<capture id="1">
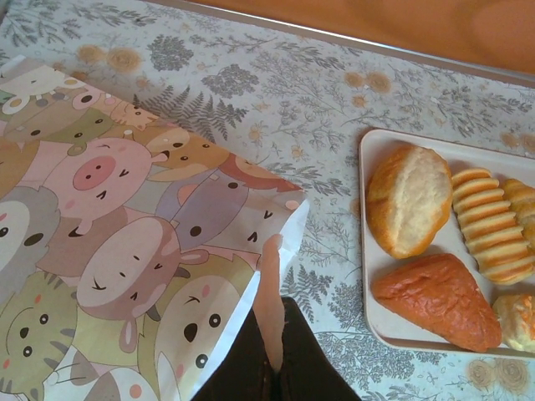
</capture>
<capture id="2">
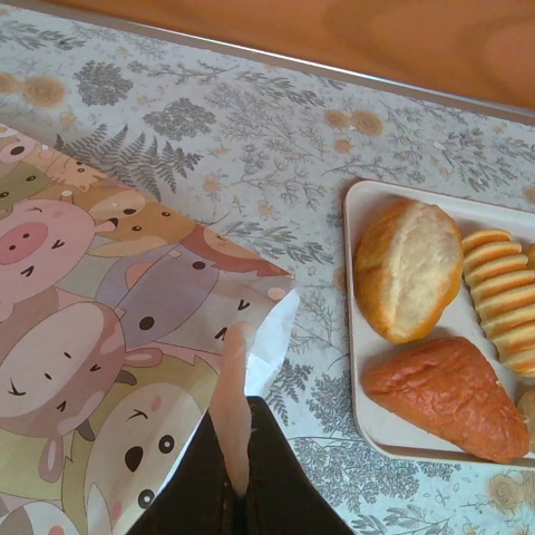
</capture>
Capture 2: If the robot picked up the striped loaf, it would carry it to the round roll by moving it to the left in the frame.
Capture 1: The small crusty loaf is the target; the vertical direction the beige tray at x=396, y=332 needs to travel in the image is up.
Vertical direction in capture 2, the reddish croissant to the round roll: up.
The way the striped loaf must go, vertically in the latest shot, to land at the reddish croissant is down.
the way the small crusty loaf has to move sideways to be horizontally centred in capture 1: left.
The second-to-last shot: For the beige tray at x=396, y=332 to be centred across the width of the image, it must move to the left.
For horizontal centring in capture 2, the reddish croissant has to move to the left.
